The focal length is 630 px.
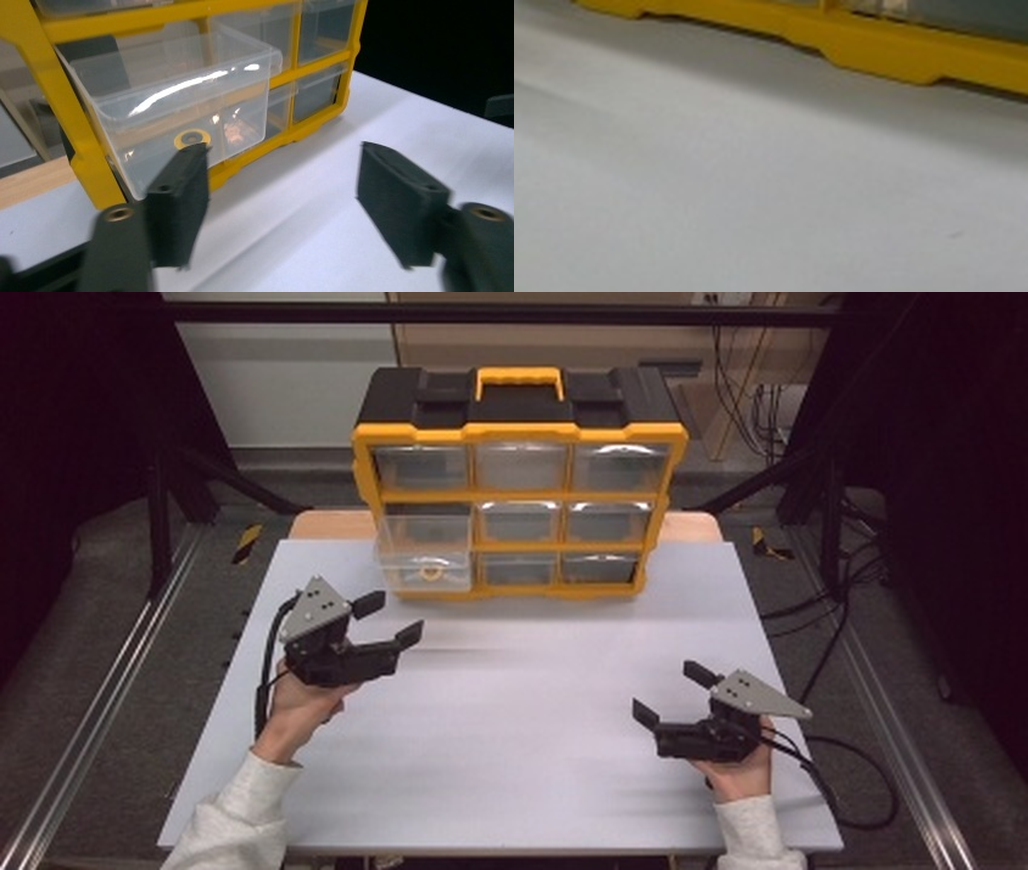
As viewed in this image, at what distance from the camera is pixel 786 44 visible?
355 mm

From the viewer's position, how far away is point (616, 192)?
255 millimetres

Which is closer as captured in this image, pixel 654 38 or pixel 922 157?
pixel 922 157

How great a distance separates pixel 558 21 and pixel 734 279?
0.262 metres

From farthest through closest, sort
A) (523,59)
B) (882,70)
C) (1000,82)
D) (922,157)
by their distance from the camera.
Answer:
(523,59) → (882,70) → (1000,82) → (922,157)

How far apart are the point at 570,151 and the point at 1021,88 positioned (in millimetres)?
202

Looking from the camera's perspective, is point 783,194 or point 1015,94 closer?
point 783,194

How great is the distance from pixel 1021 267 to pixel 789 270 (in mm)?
75

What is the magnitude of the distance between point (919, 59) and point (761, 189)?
0.107 metres

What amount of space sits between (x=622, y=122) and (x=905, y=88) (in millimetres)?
137

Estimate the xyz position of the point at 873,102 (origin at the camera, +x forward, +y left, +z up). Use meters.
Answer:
(0.300, -0.047, 0.020)

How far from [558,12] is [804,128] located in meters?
0.221

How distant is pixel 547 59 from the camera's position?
359 mm

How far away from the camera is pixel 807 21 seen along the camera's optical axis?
328 mm

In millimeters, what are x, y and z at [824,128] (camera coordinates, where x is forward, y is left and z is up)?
(285, -23, 8)

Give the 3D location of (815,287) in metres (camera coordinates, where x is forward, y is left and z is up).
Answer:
(0.209, -0.014, -0.046)

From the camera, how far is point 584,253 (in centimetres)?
22.6

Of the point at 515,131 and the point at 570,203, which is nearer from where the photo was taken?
the point at 570,203

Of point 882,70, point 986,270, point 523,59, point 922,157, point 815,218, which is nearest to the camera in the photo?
point 986,270

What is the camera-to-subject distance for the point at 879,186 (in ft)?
0.817

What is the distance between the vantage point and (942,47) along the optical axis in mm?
293

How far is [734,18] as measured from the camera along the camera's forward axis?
0.357 m

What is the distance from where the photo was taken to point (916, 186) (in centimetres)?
24.8
